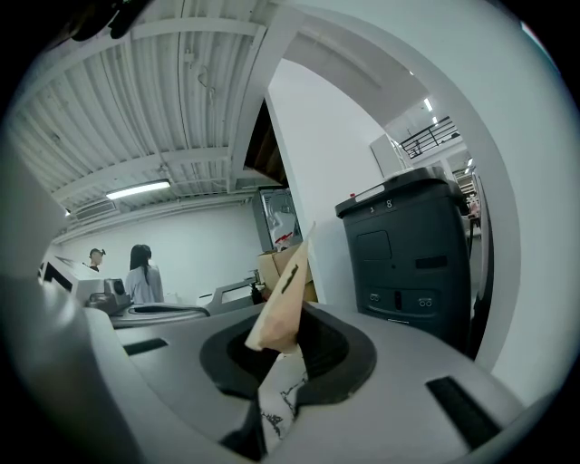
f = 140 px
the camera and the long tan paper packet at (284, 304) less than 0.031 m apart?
No

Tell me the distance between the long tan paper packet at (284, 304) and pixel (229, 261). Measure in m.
I'd say 3.319 m.

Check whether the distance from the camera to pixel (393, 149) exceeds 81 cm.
Yes

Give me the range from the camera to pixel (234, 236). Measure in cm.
Maybe 316.1 cm.

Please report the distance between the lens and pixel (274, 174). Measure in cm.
Pixel (274, 174) sits about 241.5 cm away.

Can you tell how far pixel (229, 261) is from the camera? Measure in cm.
About 299.5 cm from the camera.

